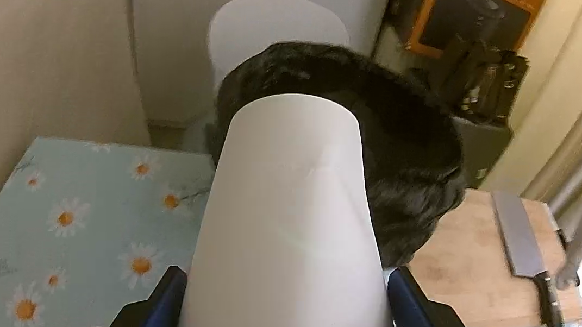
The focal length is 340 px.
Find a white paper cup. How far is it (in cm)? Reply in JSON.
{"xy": [287, 245], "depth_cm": 8.7}
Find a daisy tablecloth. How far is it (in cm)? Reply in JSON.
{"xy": [70, 245], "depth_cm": 34.7}
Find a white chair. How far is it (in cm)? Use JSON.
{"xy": [276, 21], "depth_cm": 88.1}
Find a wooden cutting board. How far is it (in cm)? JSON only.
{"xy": [476, 266], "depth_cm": 40.1}
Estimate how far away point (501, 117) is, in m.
0.908
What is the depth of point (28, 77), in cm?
43.6
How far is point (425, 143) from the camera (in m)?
0.357
